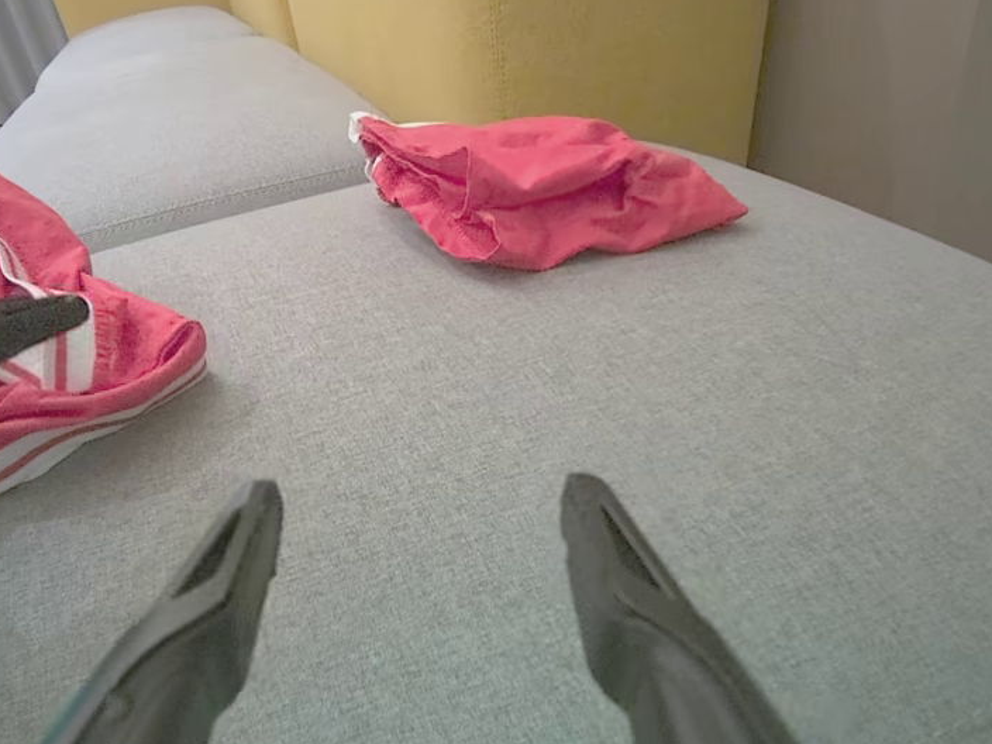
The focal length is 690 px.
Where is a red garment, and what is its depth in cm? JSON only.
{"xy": [526, 192], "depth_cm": 32.1}
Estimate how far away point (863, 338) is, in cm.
27.3
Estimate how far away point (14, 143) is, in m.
0.90
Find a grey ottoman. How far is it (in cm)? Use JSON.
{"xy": [970, 512], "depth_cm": 21.2}
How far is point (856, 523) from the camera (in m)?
0.21
